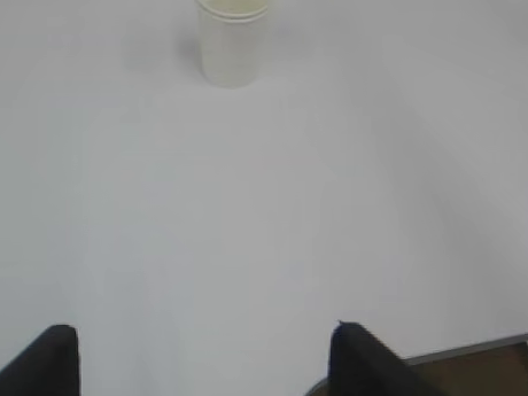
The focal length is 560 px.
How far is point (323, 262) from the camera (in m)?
0.413
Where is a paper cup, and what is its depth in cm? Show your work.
Pixel: (233, 25)
Endpoints: (198, 27), (264, 27)
Size in the image = 264 - 198 = 66 px
Real size ≈ 5.8 cm
Depth = focal length × real size / size in the image = 560 × 5.8 / 66 = 49.2 cm
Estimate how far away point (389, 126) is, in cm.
49.4
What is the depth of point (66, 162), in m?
0.473
